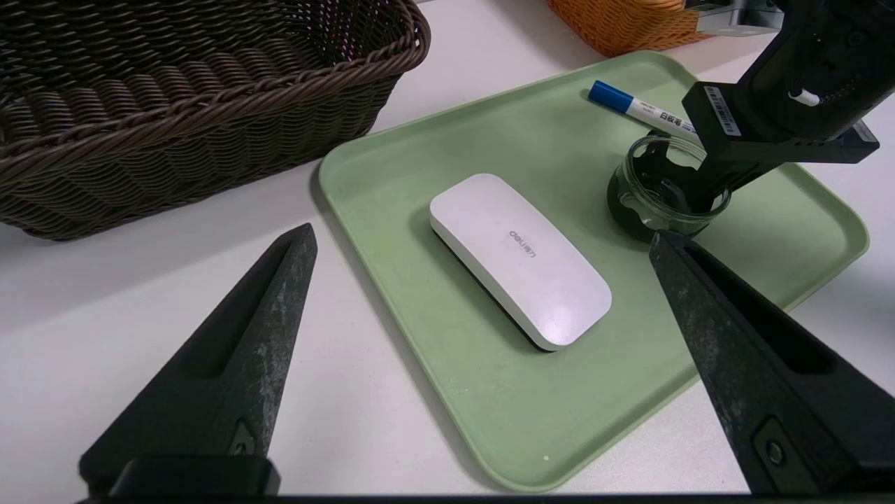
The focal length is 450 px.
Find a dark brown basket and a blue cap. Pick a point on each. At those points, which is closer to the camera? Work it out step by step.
Dark brown basket: pixel (107, 135), depth: about 20.8 cm
Blue cap: pixel (604, 93), depth: about 40.8 cm
Depths: 20.8 < 40.8
Closer to the camera: dark brown basket
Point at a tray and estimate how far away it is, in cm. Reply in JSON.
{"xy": [542, 407], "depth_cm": 26.6}
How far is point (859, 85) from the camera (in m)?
0.22
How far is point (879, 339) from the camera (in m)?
0.32
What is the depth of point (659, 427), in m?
0.27
